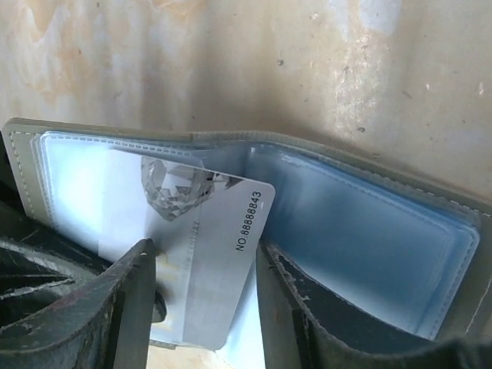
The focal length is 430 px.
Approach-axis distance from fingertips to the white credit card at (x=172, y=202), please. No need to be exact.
7 millimeters
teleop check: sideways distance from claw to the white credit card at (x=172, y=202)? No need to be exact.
11 millimeters to the left
